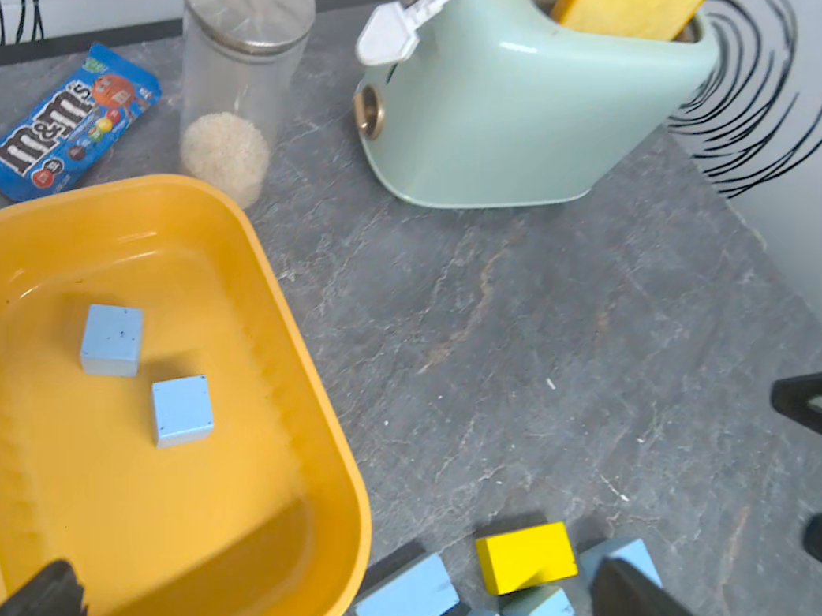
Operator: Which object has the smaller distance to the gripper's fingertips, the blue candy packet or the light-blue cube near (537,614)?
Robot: The light-blue cube
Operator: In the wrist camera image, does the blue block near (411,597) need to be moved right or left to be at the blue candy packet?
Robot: Left
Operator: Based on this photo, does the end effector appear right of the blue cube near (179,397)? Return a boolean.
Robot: True
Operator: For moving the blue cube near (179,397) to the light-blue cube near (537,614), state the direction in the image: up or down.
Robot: Down
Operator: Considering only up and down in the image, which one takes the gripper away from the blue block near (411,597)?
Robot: Up
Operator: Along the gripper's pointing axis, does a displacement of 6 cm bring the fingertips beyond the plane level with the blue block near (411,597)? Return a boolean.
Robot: False
